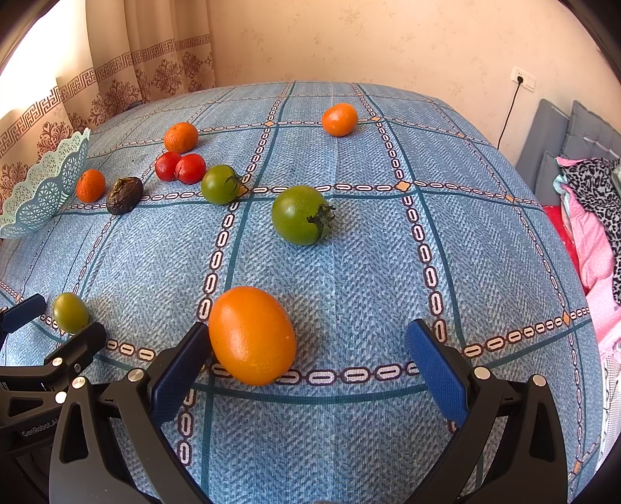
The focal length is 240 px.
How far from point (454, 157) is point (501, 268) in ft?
0.472

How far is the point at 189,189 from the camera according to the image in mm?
181

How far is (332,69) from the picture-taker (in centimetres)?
81.9

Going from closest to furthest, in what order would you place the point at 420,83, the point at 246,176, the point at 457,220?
the point at 457,220 < the point at 246,176 < the point at 420,83

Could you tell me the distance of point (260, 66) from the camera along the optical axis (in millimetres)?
819

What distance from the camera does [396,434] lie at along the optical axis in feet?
0.256

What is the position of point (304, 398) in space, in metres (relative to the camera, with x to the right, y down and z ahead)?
(-0.002, 0.063, 0.093)

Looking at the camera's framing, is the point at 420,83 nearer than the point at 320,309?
No

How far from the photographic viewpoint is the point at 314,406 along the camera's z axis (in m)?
0.090

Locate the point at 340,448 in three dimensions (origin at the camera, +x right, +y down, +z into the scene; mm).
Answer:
(14, 82, 77)

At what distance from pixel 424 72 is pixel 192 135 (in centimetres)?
109.3

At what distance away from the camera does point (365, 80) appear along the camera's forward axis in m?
0.840

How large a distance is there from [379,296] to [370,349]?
1.17 inches

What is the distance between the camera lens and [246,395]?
0.093m

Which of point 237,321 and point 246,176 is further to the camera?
point 246,176

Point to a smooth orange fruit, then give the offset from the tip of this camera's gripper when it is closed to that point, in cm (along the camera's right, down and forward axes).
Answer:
[252,335], offset (-2.2, -0.7, -4.6)

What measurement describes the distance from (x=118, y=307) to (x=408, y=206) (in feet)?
0.691

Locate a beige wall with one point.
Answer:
(387, 39)

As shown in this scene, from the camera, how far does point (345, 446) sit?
0.077 metres
